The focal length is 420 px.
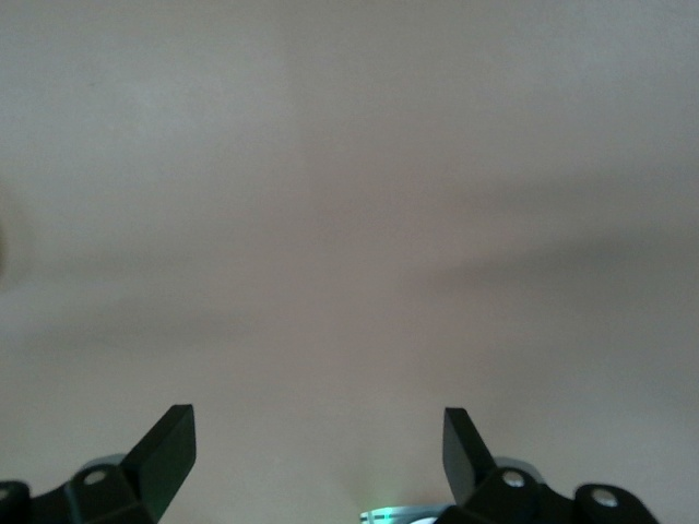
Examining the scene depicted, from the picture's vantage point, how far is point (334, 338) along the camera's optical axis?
55.3 cm

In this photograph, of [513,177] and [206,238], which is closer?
[513,177]

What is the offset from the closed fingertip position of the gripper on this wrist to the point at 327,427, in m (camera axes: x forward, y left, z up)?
(0.434, 0.025, -0.172)

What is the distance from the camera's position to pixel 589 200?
0.482 metres

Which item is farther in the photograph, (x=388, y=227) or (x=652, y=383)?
(x=652, y=383)

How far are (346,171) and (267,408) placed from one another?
0.347m

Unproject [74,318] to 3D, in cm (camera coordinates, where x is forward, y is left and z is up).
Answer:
(56.3, 37.3, -7.3)

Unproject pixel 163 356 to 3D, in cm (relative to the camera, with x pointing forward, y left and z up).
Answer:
(57.5, 25.8, -12.7)

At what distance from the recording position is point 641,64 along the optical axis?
0.438 meters

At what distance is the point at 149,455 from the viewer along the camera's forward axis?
0.380ft

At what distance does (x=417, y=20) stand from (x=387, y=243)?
0.795ft

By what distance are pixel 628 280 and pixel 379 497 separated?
0.460 m

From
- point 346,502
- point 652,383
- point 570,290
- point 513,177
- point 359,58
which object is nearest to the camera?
point 359,58

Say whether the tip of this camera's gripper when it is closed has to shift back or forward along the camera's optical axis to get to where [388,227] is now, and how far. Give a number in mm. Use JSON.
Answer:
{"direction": "forward", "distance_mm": 338}

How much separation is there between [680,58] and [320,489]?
2.311 ft

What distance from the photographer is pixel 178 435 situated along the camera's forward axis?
136 millimetres

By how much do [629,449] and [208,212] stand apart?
0.649 metres

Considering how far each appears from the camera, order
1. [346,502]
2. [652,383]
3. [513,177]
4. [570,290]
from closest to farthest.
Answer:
[513,177] < [570,290] < [652,383] < [346,502]

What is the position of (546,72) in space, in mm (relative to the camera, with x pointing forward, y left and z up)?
(445, -206, 203)

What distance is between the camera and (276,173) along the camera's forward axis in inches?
19.23

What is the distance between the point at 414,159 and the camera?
47.8cm

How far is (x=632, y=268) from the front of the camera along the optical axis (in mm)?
503

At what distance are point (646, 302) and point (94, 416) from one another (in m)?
0.764

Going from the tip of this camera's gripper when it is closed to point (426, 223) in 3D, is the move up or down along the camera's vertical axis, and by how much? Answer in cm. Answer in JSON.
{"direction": "up", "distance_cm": 10.7}

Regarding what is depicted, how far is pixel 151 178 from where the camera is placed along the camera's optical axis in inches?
19.68

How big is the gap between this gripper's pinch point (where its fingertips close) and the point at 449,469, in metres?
0.050

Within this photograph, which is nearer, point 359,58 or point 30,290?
point 359,58
